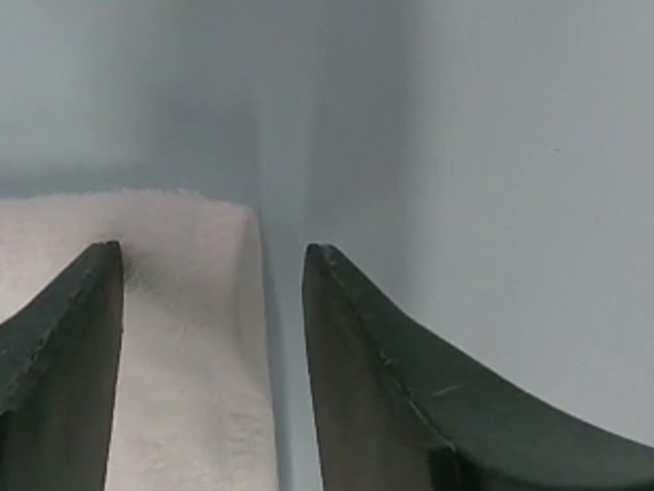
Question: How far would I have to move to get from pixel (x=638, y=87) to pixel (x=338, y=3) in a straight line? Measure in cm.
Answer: 5.8

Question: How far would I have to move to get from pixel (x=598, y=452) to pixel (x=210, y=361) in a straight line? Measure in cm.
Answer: 10.6

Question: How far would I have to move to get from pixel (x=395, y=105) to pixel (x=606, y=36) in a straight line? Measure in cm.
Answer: 4.0

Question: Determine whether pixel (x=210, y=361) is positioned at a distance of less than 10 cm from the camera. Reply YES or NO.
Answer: NO.

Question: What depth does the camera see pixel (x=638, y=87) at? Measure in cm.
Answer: 16.3

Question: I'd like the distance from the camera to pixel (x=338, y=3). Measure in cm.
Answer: 15.5

